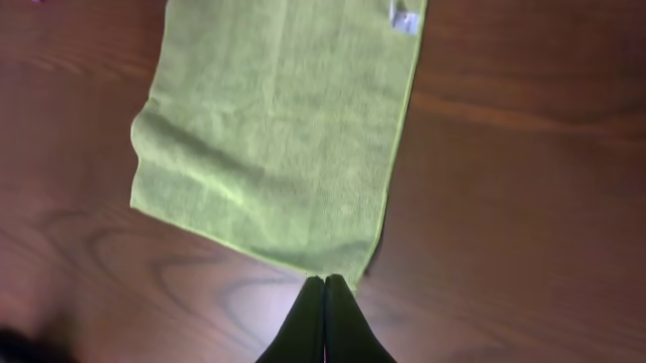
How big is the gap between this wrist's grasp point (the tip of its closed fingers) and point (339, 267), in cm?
22.4

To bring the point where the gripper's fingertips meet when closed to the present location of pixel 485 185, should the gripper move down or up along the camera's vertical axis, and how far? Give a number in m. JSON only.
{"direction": "up", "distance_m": 0.031}

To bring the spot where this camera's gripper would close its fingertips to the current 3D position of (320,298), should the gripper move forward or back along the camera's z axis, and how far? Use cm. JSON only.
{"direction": "back", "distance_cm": 1.8}

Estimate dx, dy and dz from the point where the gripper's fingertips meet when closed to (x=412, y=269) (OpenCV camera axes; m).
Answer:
(0.082, 0.045, 0.197)

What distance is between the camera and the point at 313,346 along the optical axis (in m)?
0.059

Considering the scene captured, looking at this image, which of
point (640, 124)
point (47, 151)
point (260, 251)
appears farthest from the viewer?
point (47, 151)

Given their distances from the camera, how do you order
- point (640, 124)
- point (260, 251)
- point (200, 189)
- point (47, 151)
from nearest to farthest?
point (640, 124) → point (260, 251) → point (200, 189) → point (47, 151)

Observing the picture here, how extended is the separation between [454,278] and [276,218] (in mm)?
176

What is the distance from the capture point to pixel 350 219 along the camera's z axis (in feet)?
1.022

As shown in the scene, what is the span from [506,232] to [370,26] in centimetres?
22.5

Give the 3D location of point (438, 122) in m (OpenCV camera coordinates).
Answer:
(0.106, -0.052, 0.292)

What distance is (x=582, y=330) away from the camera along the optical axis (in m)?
0.249

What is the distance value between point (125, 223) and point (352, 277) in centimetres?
28.9

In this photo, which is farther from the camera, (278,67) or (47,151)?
(47,151)

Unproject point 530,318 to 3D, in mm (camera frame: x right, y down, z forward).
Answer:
(169, 111, 260)

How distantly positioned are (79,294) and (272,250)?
0.939 feet

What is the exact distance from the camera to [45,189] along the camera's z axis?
453 millimetres

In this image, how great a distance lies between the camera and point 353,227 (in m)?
0.310

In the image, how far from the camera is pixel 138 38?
1.358 ft

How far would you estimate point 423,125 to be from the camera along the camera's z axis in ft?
0.972

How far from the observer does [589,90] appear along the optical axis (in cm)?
25.7

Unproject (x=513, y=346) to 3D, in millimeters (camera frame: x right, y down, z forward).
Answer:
(157, 135, 263)

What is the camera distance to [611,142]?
0.251m

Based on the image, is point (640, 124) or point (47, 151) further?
point (47, 151)

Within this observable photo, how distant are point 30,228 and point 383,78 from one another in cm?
51.8

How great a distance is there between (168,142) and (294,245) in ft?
0.651
